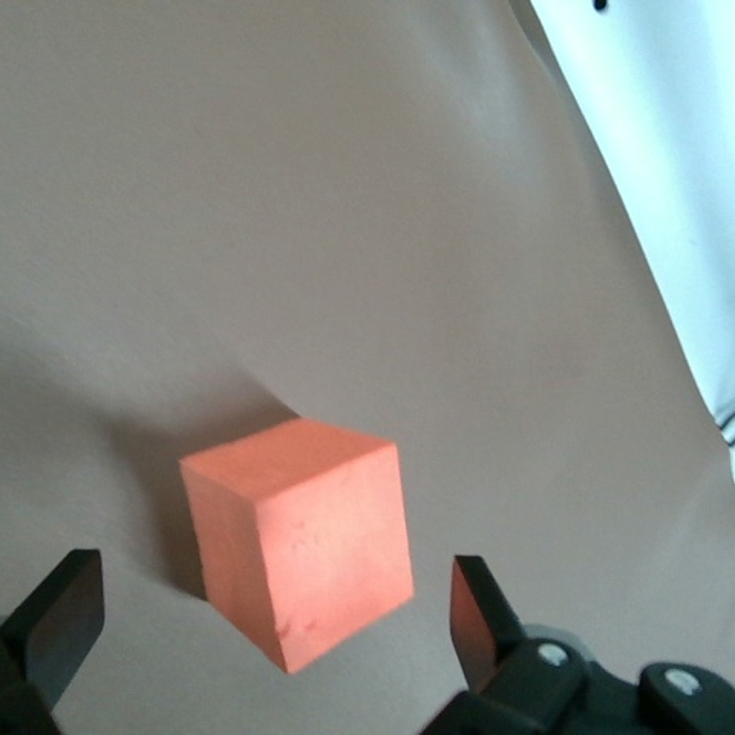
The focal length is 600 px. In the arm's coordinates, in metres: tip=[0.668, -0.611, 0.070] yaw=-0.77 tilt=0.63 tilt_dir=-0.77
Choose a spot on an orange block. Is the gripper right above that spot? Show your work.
Orange block: at (296, 504)
Spot straight below the gripper: (237, 570)
Offset right in the image: about 0.014 m
Offset up in the image: about 0.021 m
Image right, in the arm's axes = (cos(yaw), sin(yaw)) = (cos(-0.77), sin(-0.77)) = (0.718, -0.696)
Image up, in the arm's axes = (-sin(yaw), cos(yaw)) = (0.696, 0.718)
Move = offset right * image right + offset up * image up = 0.014 * (0.718, -0.696) + 0.021 * (0.696, 0.718) = (0.025, 0.005) m
New position = tip + move = (0.668, -0.611) + (0.025, 0.005) = (0.693, -0.606) m
Length of the move = sqrt(0.025^2 + 0.005^2) = 0.025 m
Lined up (within 0.02 m)? 0.025 >= 0.02, so no
